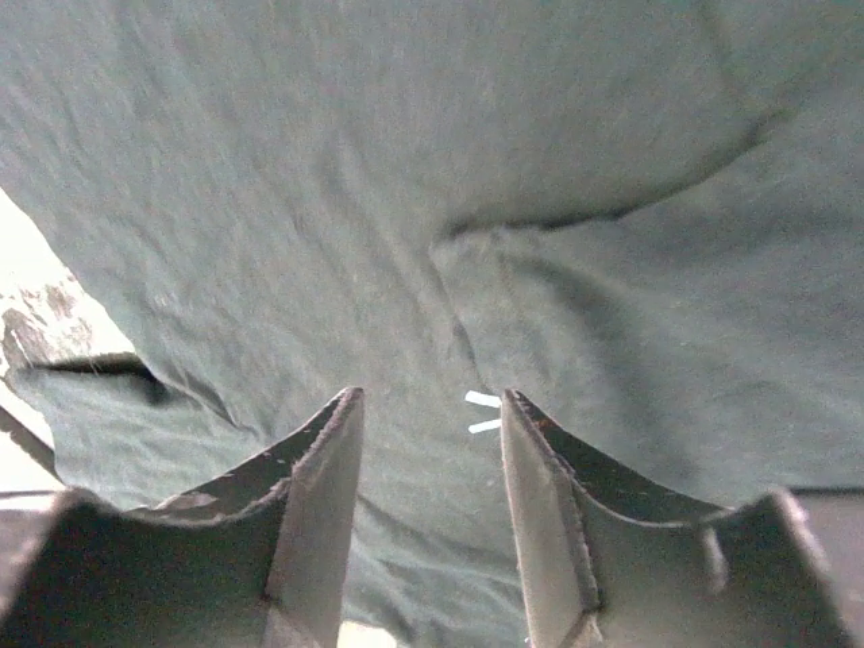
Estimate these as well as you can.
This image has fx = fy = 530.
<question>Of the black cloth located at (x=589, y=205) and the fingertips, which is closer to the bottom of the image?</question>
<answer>the fingertips</answer>
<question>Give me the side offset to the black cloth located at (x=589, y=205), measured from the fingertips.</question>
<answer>4.8 centimetres right</answer>
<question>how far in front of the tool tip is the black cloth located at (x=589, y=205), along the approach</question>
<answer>5.1 centimetres</answer>
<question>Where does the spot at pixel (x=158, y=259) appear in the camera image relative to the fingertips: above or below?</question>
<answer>above</answer>
